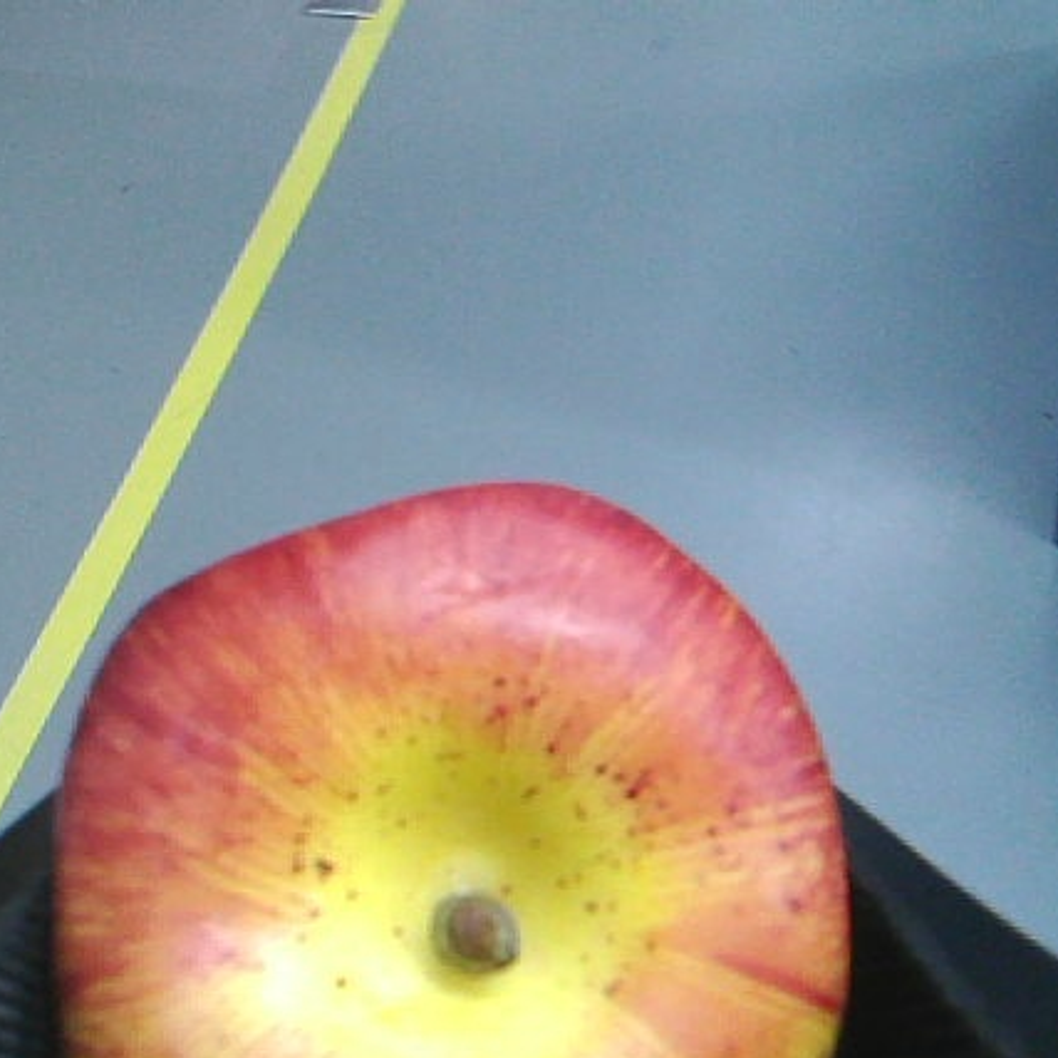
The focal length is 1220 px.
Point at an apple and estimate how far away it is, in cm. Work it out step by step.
Location: (452, 865)
Opposite edges: (58, 836), (841, 836)
Size in the image = 841 - 58 = 783 px
Actual size: about 6.4 cm
Depth = focal length * actual size / size in the image = 1220 * 6.4 / 783 = 10.0 cm
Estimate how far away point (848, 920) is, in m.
0.103
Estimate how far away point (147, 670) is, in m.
0.103
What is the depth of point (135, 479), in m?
1.492
